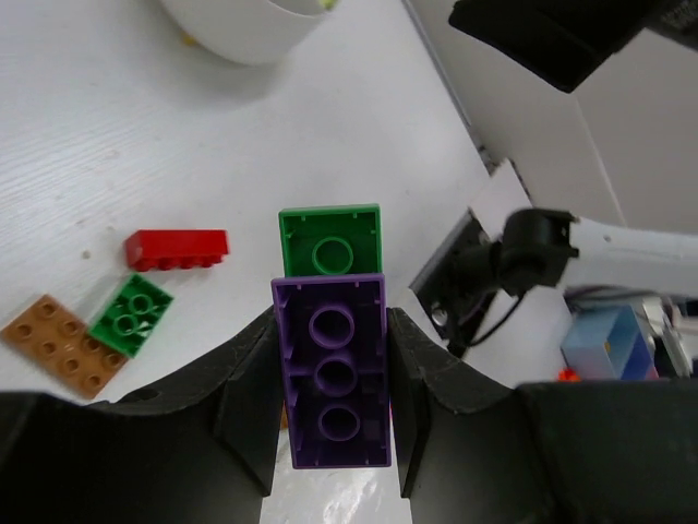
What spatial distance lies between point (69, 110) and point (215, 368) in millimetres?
291

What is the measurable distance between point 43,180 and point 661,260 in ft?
1.76

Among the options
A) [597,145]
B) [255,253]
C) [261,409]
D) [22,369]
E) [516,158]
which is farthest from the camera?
[516,158]

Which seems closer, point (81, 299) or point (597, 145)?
point (81, 299)

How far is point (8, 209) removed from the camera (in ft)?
0.84

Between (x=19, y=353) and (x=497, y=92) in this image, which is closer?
(x=19, y=353)

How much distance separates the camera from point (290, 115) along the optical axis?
1.412ft

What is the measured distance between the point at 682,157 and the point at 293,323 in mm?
761

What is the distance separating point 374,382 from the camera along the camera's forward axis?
0.13 meters

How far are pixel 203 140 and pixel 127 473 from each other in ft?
1.14

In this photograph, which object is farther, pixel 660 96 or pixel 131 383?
pixel 660 96

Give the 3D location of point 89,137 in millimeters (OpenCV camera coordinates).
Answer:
(-184, -92, 297)

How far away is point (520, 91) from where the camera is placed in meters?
0.69

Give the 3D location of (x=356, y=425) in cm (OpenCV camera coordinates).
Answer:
(0.1, 4.9, 13.4)

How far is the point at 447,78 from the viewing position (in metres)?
0.71

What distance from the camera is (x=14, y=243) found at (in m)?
0.26

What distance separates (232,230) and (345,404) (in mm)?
259

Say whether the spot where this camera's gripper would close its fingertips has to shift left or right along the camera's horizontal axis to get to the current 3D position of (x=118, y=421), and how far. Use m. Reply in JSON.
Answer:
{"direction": "left", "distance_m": 0.018}

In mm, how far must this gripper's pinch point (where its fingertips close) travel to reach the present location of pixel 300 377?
26

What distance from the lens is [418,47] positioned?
24.97 inches

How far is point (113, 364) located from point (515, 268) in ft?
1.28

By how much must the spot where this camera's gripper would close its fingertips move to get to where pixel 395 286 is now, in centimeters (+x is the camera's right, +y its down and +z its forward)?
(5.5, 0.5, 33.7)

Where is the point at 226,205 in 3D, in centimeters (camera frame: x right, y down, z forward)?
(-10.6, -5.3, 36.0)

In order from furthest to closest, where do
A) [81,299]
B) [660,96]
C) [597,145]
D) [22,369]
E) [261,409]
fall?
[597,145]
[660,96]
[81,299]
[22,369]
[261,409]

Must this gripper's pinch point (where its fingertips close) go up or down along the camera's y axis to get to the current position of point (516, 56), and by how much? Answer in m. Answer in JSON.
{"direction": "up", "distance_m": 0.129}

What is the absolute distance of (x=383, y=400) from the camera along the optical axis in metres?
0.13

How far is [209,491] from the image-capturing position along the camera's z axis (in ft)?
0.23
